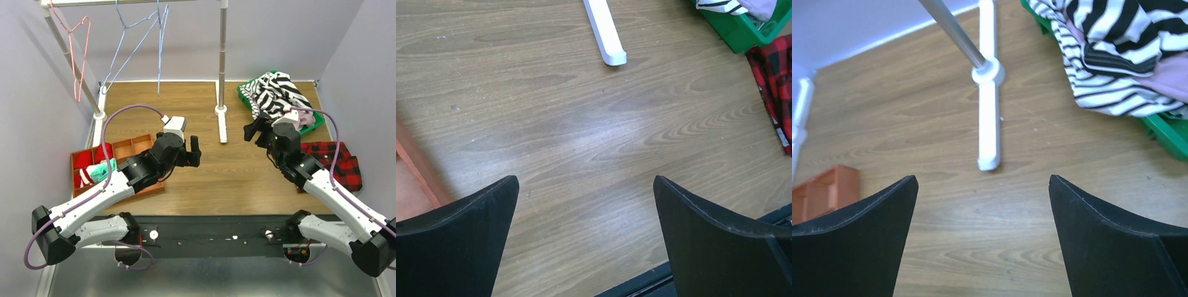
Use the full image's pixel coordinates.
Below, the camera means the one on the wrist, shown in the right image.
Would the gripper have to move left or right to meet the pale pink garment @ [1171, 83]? Right
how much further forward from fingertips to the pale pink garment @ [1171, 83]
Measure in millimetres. 162 millimetres
